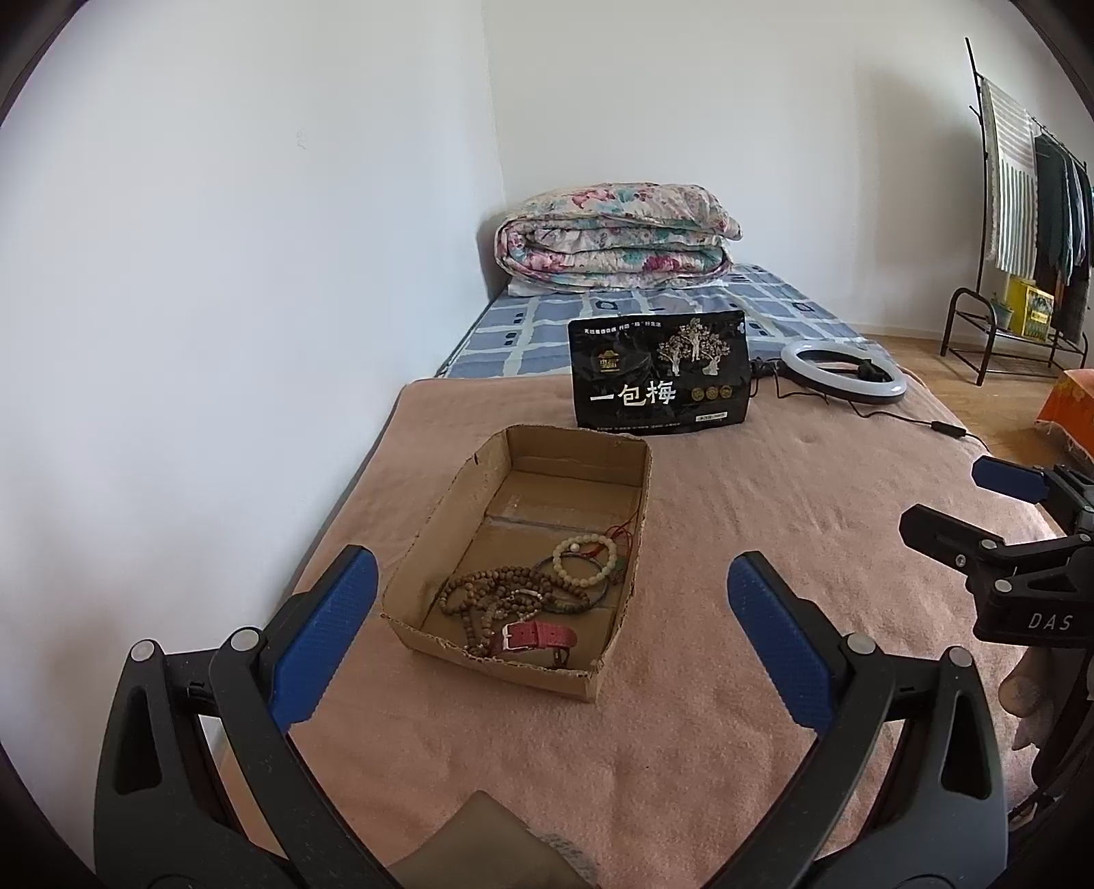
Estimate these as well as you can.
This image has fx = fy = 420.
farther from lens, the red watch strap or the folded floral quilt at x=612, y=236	the folded floral quilt
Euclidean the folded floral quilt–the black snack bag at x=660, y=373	31.2 in
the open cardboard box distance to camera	17.7 in
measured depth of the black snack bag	20.5 in
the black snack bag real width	6.1 in
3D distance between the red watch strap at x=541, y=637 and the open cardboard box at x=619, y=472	9.1 in
